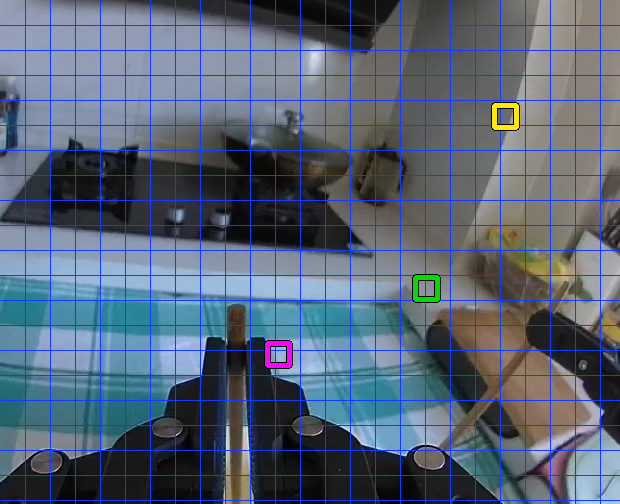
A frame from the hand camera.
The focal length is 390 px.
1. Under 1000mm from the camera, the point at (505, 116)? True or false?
true
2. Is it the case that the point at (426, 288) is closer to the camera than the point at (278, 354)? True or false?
false
